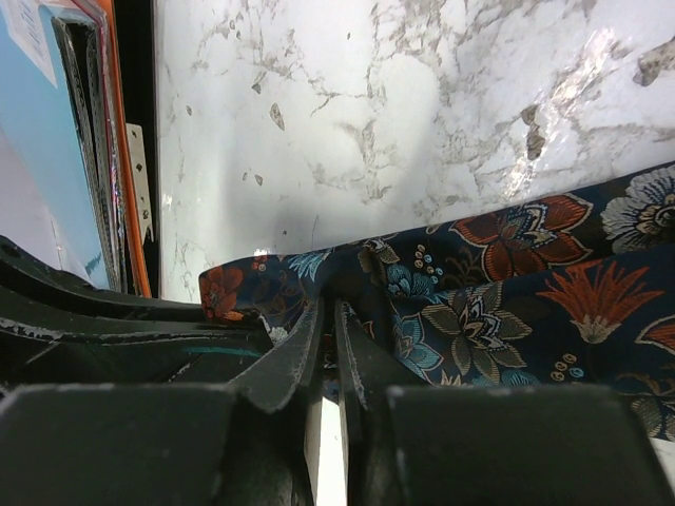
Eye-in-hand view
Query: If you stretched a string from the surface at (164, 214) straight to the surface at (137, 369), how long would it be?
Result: About 15.6 centimetres
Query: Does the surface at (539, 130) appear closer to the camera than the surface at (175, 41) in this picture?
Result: Yes
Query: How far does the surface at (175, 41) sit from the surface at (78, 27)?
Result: About 4.4 centimetres
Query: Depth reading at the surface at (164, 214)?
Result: About 28.6 centimetres
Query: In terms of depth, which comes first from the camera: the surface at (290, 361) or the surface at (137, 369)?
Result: The surface at (290, 361)
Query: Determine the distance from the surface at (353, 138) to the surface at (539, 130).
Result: About 6.2 centimetres
